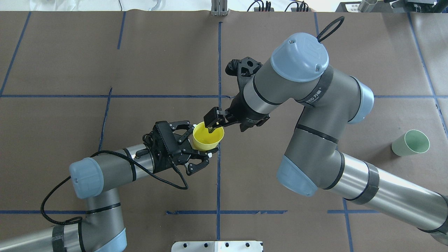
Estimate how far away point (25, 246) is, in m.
0.489
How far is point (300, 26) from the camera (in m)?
1.020
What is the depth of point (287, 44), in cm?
36.1
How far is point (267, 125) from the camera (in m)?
0.858
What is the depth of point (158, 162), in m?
0.528
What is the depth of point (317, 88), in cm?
38.8
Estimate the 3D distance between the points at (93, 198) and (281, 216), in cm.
52.6
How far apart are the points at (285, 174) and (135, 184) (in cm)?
54.3
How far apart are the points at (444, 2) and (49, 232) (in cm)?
166.7
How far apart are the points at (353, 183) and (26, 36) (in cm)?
125.1
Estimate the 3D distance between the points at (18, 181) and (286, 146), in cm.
87.6
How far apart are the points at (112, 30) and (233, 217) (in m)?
0.863
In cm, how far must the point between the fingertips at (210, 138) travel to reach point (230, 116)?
15.2
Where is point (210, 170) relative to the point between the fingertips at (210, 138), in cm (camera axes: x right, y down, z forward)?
-0.8, 11.3, 13.3
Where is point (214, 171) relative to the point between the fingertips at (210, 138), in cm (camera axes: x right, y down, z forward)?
0.5, 11.5, 13.3
